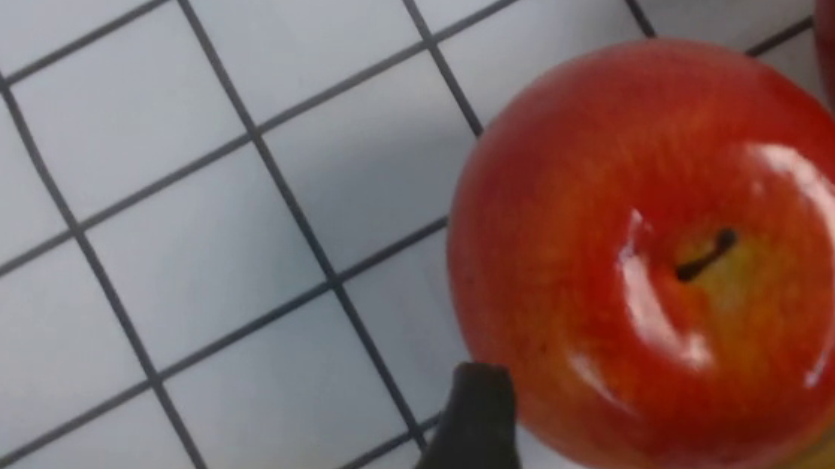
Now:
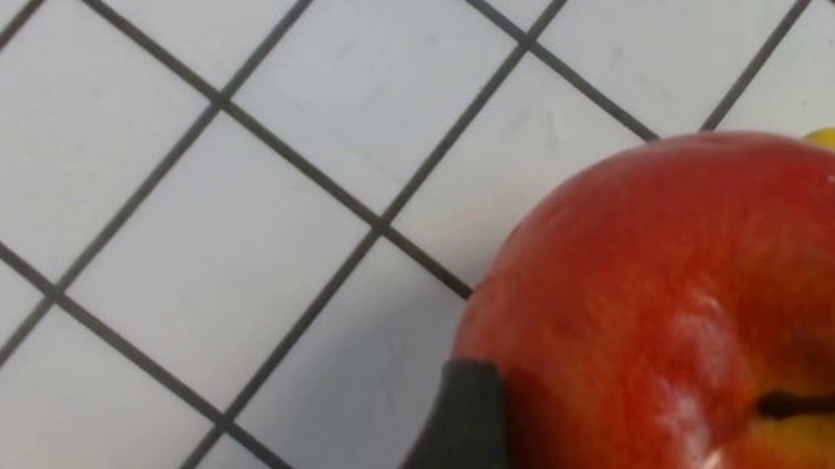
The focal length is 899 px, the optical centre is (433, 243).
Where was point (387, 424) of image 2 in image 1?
[719, 1]
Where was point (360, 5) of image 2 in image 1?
out of view
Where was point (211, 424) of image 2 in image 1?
out of view
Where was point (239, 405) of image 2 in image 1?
out of view
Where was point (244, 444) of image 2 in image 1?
out of view
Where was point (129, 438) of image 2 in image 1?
out of view
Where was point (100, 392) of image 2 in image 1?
out of view
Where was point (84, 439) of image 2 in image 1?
out of view
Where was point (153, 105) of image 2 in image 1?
out of view
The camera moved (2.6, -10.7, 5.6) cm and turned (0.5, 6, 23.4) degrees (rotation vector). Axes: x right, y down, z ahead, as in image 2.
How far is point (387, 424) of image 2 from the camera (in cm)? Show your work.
Same point in image 1: (719, 1)
Lens distortion: small
Corrected for the turn = (719, 1) rotated by (-0.5, -6, -23.4) degrees = (506, -59)
Parallax in y = -59 − 424 = -483 px
Pixels from centre = -59 − 243 = -302 px
Depth = (focal length × move down − pixels from centre × move ahead) / parallax = (899 × (-10.7) − (-302) × 5.6) / (-483) = (-9619.3 − (-1691.2)) / (-483) = -7928.1 / (-483) = 16.4 cm
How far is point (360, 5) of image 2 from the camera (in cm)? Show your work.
Same point in image 1: out of view, so can't triangulate
Estimated depth ≈ 16.7 cm
